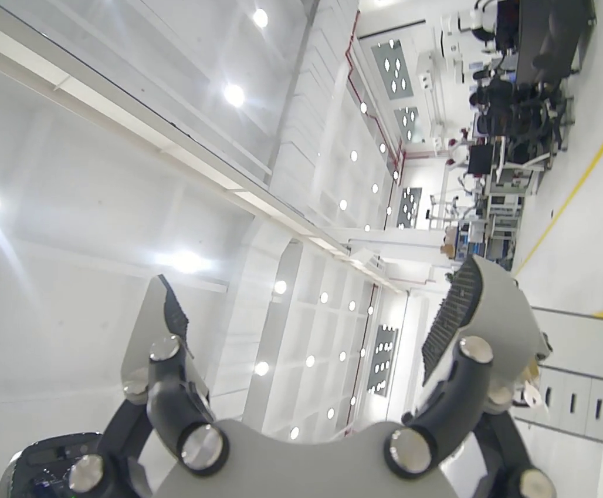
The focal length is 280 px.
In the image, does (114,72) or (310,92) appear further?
(310,92)

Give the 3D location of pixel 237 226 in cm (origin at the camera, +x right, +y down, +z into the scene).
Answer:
(-133.2, -49.5, 597.0)

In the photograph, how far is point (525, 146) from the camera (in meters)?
3.85

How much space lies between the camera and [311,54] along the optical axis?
20.499 ft

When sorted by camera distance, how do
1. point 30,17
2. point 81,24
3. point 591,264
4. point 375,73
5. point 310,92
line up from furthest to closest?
point 375,73
point 310,92
point 81,24
point 30,17
point 591,264

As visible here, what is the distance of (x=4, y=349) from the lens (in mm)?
3308

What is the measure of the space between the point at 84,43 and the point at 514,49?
5490mm

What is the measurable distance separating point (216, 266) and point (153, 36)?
13.254 ft

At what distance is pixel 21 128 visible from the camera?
3.26 meters

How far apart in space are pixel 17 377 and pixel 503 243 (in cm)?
875.9

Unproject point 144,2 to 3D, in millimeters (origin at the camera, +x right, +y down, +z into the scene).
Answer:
(-2454, -3883, 4130)

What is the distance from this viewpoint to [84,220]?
3906 millimetres

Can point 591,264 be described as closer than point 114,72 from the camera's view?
Yes

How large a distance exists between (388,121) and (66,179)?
27.753 feet

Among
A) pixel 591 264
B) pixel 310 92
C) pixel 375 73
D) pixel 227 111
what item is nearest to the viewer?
pixel 591 264

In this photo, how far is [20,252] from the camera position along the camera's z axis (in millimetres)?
3385

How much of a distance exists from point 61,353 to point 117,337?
0.78 m

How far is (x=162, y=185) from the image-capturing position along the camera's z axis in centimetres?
472.5

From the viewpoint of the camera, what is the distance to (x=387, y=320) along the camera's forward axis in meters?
8.43

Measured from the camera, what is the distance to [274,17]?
240.90 inches

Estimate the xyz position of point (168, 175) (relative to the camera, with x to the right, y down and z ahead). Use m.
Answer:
(-2.291, -1.290, 4.795)

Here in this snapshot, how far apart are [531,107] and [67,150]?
623.4 centimetres

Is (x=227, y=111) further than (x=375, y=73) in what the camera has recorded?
No
